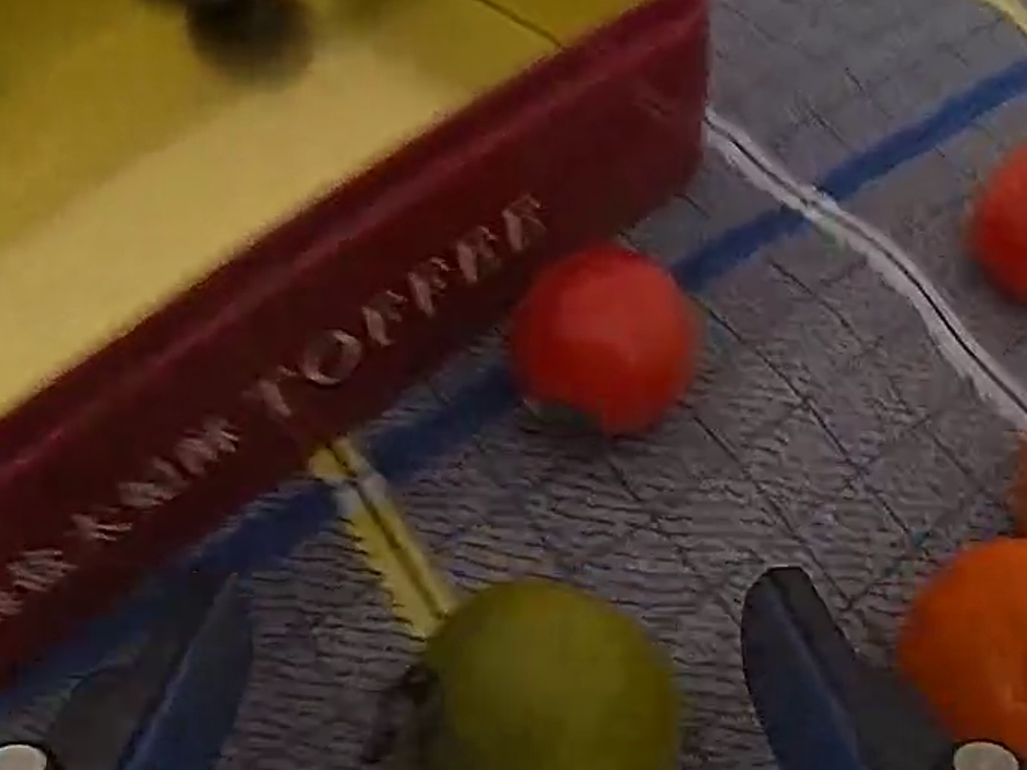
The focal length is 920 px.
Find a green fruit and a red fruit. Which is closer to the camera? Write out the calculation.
Green fruit: pixel (546, 715), depth ≈ 10.0 cm
Red fruit: pixel (604, 337), depth ≈ 14.0 cm
Depths: 10.0 < 14.0
Closer to the camera: green fruit
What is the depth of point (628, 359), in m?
0.140
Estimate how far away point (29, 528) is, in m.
0.123
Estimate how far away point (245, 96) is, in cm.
22.4
